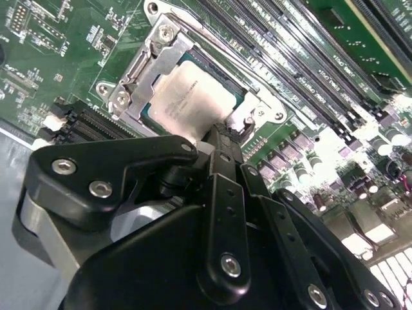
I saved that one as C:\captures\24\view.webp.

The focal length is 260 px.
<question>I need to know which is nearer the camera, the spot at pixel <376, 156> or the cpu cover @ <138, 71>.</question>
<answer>The cpu cover @ <138, 71></answer>
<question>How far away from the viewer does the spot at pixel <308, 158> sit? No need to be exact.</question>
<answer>~18 cm</answer>
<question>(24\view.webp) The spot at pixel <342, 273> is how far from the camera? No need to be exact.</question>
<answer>~8 cm</answer>
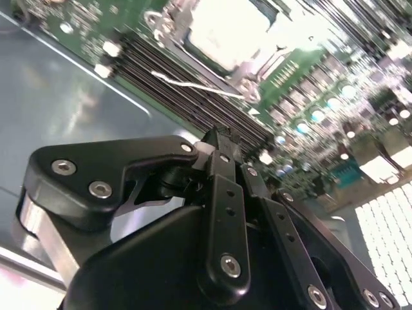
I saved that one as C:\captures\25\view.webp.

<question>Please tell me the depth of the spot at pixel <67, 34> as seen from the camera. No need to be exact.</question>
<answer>~20 cm</answer>
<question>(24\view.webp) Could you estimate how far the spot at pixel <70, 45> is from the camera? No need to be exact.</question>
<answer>~14 cm</answer>
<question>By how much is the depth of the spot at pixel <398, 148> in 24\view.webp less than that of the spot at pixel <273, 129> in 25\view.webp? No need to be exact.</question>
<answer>5 cm</answer>
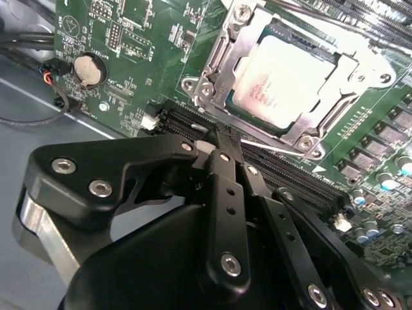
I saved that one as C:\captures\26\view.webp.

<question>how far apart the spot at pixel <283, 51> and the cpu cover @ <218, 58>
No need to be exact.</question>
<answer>~4 cm</answer>
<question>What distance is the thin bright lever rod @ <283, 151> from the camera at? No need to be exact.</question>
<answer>~17 cm</answer>
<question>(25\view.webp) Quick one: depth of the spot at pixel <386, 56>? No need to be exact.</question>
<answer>~15 cm</answer>
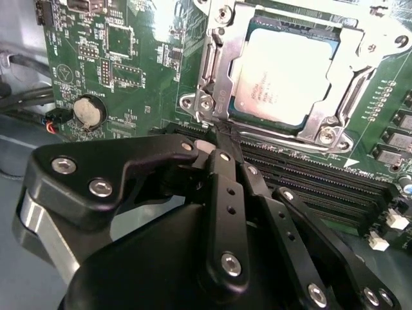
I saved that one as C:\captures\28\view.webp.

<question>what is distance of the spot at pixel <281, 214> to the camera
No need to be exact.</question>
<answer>~10 cm</answer>
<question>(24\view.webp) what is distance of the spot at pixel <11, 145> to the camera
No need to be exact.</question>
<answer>~16 cm</answer>
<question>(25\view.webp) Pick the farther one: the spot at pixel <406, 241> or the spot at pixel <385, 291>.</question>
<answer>The spot at pixel <406, 241></answer>
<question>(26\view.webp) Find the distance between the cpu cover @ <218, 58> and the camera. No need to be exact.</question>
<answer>~14 cm</answer>
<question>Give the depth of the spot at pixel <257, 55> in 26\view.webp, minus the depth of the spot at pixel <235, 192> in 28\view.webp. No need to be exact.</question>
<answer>4 cm</answer>
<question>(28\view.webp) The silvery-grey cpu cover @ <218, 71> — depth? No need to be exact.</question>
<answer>~13 cm</answer>
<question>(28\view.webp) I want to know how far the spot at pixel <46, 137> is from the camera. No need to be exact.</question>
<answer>~21 cm</answer>
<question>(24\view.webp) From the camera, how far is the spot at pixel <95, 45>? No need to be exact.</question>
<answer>~14 cm</answer>
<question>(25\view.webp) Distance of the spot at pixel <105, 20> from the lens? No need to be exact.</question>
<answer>~18 cm</answer>
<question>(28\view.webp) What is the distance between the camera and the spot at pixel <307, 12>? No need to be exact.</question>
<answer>~11 cm</answer>
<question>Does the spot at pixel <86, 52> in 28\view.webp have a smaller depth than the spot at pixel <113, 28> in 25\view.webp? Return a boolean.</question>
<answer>True</answer>
